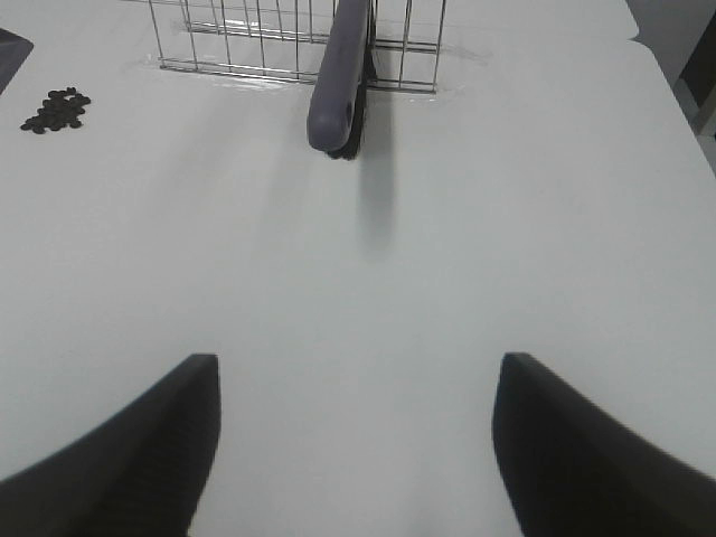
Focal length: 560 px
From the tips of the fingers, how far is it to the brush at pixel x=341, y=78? 11.3 inches.
